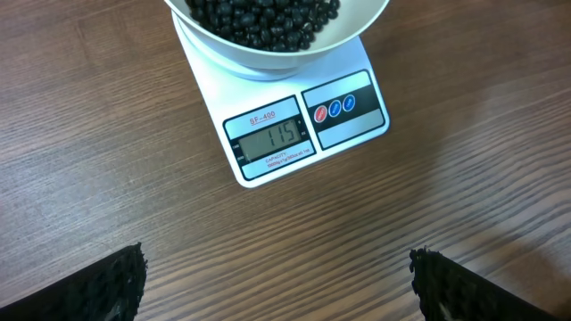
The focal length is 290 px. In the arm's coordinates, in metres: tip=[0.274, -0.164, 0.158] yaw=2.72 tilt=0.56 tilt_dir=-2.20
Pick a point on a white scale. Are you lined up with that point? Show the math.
White scale: at (292, 119)
Going straight down, the gripper lands at: (260, 215)
Offset right in the image ≈ 0.026 m
Offset up in the image ≈ 0.085 m
Image right, in the arm's axes = (cos(yaw), sin(yaw)) = (cos(2.72), sin(2.72)) = (-0.912, 0.409)
Image up, in the arm's axes = (-sin(yaw), cos(yaw)) = (-0.409, -0.912)
Move = offset right × image right + offset up × image up = 0.026 × (-0.912, 0.409) + 0.085 × (-0.409, -0.912) = (-0.058, -0.067) m
Goal = tip + move = (0.274, -0.164) + (-0.058, -0.067) = (0.216, -0.231) m
Length of the move = √((-0.058)² + (-0.067)²) = 0.089 m
Lined up (within 0.02 m)? 0.089 ≥ 0.02, so no
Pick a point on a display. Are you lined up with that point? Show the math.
Display: at (278, 136)
Going straight down, the gripper lands at: (260, 215)
Offset right in the image ≈ 0.014 m
Offset up in the image ≈ 0.070 m
Image right, in the arm's axes = (cos(yaw), sin(yaw)) = (cos(2.72), sin(2.72)) = (-0.912, 0.409)
Image up, in the arm's axes = (-sin(yaw), cos(yaw)) = (-0.409, -0.912)
Move = offset right × image right + offset up × image up = 0.014 × (-0.912, 0.409) + 0.070 × (-0.409, -0.912) = (-0.041, -0.058) m
Goal = tip + move = (0.274, -0.164) + (-0.041, -0.058) = (0.233, -0.222) m
Length of the move = √((-0.041)² + (-0.058)²) = 0.071 m
Lined up (within 0.02 m)? 0.071 ≥ 0.02, so no
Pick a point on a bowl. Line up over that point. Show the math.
Bowl: at (235, 53)
Going straight down, the gripper lands at: (260, 215)
Offset right in the image ≈ -0.021 m
Offset up in the image ≈ 0.107 m
Image right, in the arm's axes = (cos(yaw), sin(yaw)) = (cos(2.72), sin(2.72)) = (-0.912, 0.409)
Image up, in the arm's axes = (-sin(yaw), cos(yaw)) = (-0.409, -0.912)
Move = offset right × image right + offset up × image up = -0.021 × (-0.912, 0.409) + 0.107 × (-0.409, -0.912) = (-0.025, -0.106) m
Goal = tip + move = (0.274, -0.164) + (-0.025, -0.106) = (0.249, -0.270) m
Length of the move = √((-0.025)² + (-0.106)²) = 0.109 m
Lined up before the move (within 0.02 m)? 0.109 ≥ 0.02, so no
